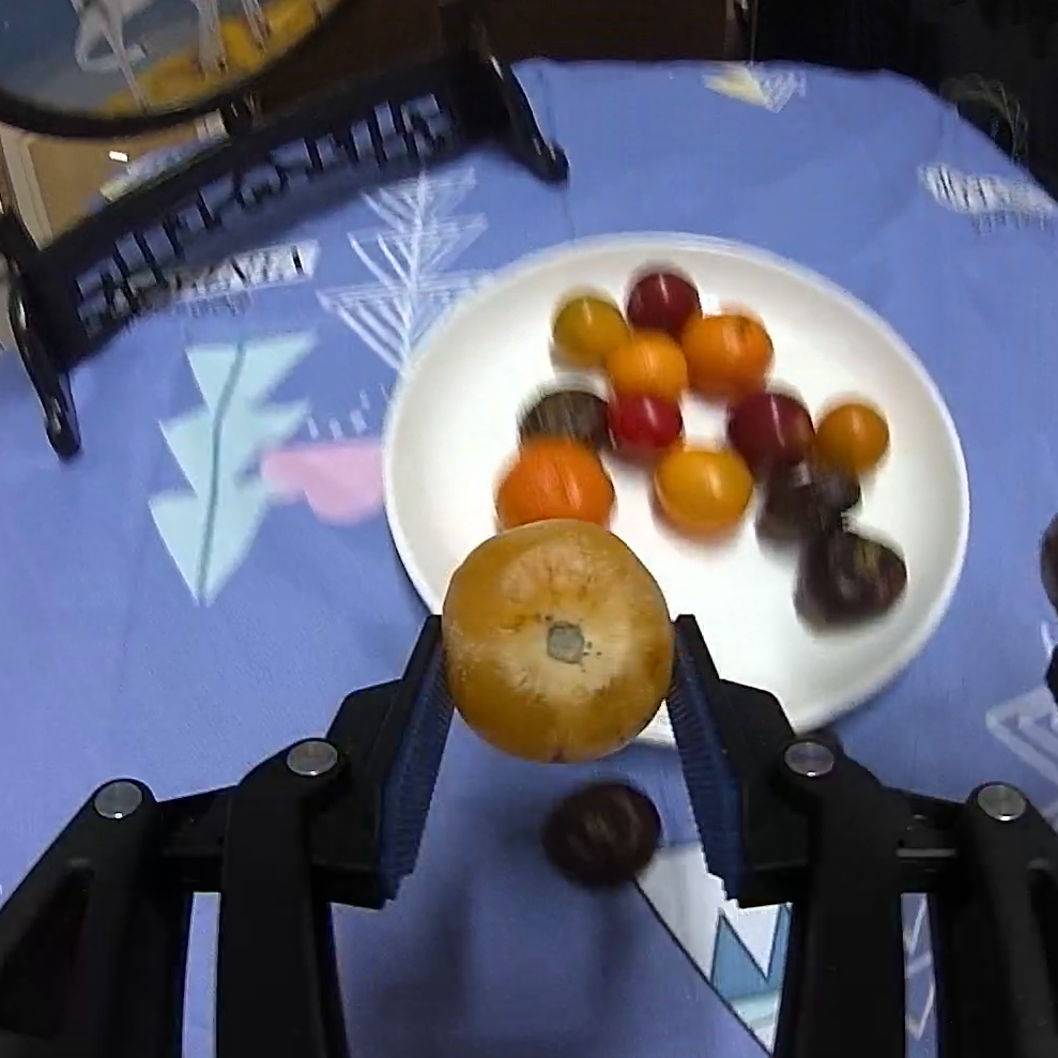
measured depth of the white plate: 0.310m
est. distance the orange seen at <557, 635> to the white plate seen at <480, 369>: 0.225m
the orange seen at <557, 635> width estimate: 0.038m
